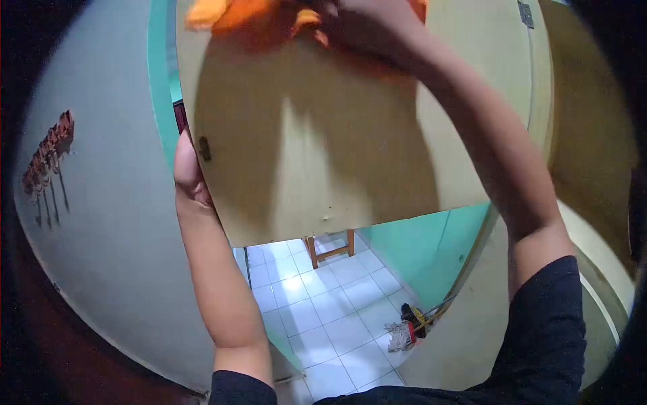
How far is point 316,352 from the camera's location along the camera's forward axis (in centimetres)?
130.5

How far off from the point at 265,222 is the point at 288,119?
128 millimetres

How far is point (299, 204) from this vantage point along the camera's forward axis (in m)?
0.243

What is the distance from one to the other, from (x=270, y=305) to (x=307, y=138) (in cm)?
182.0

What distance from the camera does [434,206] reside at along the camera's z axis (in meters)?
0.286

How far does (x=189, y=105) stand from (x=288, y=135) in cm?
11.3

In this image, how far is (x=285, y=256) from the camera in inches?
88.91

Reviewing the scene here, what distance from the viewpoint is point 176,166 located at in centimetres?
17.9

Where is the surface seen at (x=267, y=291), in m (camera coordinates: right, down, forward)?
(-0.596, 0.749, 1.865)

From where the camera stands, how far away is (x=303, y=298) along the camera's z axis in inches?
68.27

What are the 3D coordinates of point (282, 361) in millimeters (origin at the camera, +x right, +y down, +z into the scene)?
(-226, 707, 798)

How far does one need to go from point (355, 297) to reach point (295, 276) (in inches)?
26.01

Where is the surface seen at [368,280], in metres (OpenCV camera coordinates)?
(0.360, 0.604, 1.804)

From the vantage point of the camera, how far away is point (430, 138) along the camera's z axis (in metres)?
0.226

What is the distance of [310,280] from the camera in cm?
193.9

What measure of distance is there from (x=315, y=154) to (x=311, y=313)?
5.478ft

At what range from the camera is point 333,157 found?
0.216 metres

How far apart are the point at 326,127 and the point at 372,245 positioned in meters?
2.013
